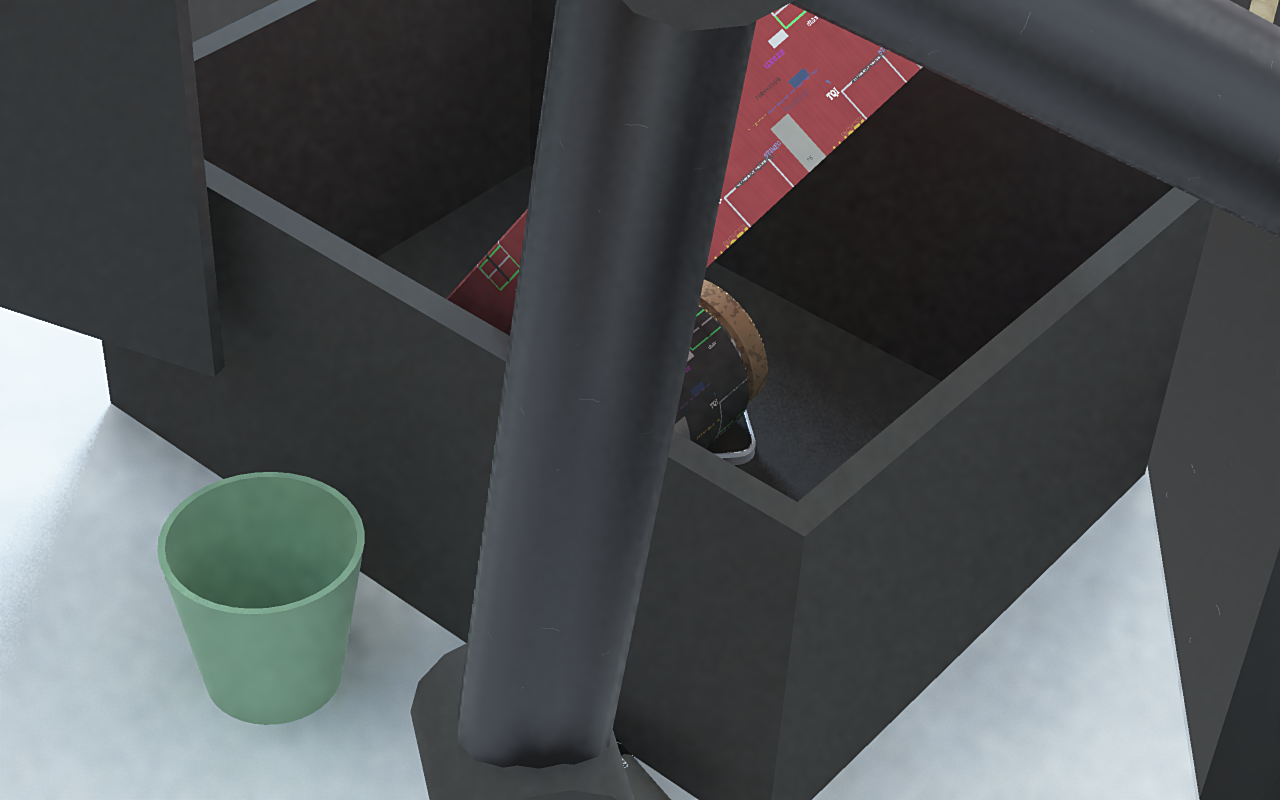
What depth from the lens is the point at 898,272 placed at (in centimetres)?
108.6

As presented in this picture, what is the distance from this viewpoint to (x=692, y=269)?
1.726ft

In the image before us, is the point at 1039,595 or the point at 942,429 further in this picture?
the point at 1039,595

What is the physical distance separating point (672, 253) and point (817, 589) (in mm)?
309

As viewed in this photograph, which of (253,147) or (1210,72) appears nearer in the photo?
(1210,72)

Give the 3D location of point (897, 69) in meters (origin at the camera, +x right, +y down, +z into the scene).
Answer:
(0.102, -0.131, 0.873)

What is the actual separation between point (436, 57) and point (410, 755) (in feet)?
1.27

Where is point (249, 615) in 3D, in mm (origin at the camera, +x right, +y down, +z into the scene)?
(-152, 84, 857)

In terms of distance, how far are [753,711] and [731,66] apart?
1.313 ft

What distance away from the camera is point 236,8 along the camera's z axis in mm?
2603

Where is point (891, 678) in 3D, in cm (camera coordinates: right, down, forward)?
(10.3, 11.5, 90.8)

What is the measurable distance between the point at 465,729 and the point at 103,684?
1.138ft

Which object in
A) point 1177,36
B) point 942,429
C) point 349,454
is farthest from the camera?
point 349,454

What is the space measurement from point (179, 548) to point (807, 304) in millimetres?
380

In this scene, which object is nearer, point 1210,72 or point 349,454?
point 1210,72

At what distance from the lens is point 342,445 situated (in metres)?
0.94

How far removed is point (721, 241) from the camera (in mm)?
820

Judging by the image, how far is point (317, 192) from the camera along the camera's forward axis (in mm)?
1099

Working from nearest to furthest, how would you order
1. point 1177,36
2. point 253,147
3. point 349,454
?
point 1177,36 < point 349,454 < point 253,147

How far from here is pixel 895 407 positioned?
1.09m

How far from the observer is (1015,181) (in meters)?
1.01

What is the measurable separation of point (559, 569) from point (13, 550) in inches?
19.21

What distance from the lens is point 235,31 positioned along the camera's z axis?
1010mm
